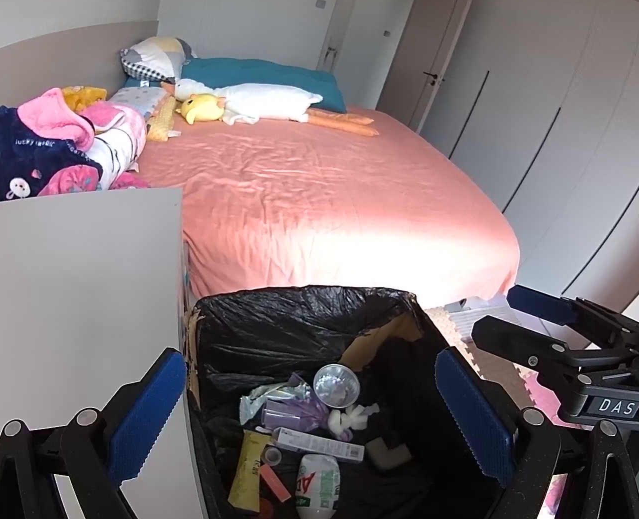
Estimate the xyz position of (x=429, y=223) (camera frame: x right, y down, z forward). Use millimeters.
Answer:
(399, -133, 1067)

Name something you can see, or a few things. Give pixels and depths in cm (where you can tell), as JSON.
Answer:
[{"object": "yellow flat sachet", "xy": [248, 471], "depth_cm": 35.4}, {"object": "crumpled purple wrapper", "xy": [296, 412], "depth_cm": 45.7}, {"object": "black plastic bag", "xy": [305, 314], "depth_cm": 41.3}, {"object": "salmon-pink sheet", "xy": [321, 194], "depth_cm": 101.4}, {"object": "round clear plastic lid", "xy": [336, 385]}]

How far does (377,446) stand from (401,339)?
183 millimetres

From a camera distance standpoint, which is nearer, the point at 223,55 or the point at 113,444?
the point at 113,444

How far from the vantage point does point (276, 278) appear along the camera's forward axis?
90.2cm

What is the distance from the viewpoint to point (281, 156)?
1.155 meters

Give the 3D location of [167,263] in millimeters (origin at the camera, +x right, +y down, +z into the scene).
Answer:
(-143, 2, 268)

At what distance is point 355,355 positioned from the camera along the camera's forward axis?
1.732ft

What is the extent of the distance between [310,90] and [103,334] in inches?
69.35

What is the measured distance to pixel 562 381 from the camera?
9.4 centimetres

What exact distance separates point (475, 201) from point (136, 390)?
153.9 cm

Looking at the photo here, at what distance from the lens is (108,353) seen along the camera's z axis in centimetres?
18.6

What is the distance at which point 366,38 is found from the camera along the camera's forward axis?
3350 millimetres

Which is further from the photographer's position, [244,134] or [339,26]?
[339,26]

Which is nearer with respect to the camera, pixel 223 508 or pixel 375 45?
pixel 223 508

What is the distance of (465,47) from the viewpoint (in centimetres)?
199.7

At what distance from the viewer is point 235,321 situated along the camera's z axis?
38.1 centimetres

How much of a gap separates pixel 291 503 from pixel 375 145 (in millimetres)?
1538
